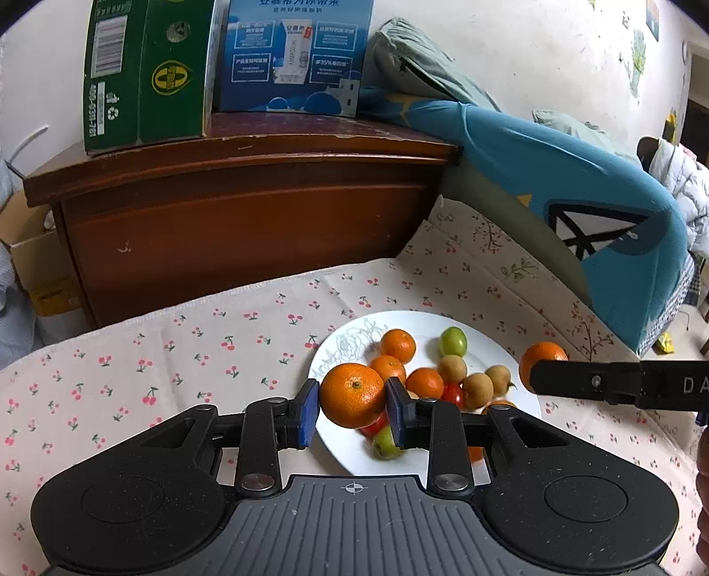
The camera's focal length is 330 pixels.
Quick one: depth of the spot at pixel column 600, row 319? In mm, please.
Answer: 262mm.
Where in the image do you see the green carton, and how far from the camera (in mm)?
Answer: column 146, row 71, 178mm
Locate any cloth with one point.
Answer: column 133, row 355
I want the one farther from the camera, the spot at pixel column 472, row 412 or the white plate.
Answer: The spot at pixel column 472, row 412.
